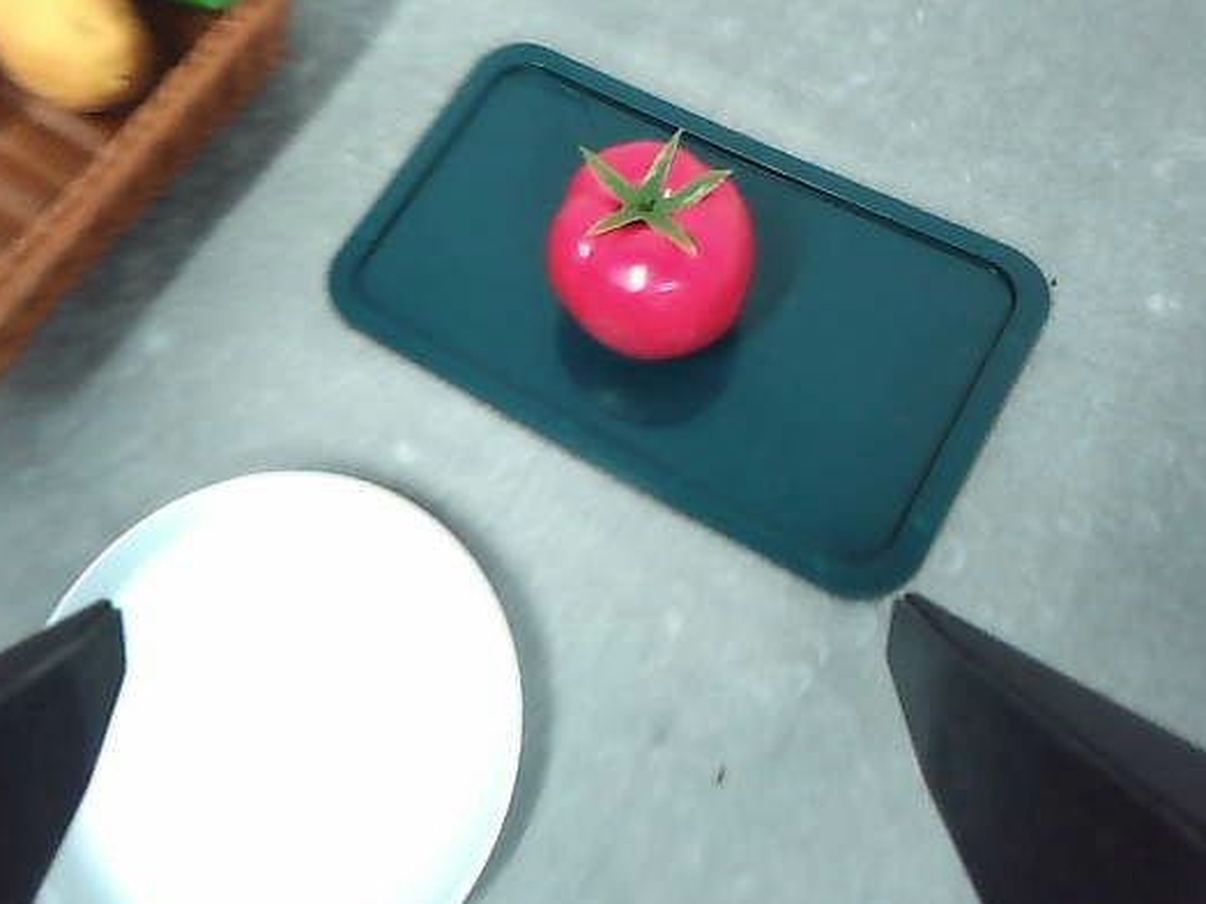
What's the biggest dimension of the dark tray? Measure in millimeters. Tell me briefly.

I'd put the dark tray at 267 mm.

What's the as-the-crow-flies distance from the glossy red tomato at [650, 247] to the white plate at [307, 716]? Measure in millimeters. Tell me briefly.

Best guess: 212 mm.

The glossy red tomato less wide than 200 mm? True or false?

true

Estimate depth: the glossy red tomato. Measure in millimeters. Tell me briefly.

367 mm, roughly.

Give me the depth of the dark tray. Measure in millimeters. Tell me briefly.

The dark tray sits about 406 mm away.

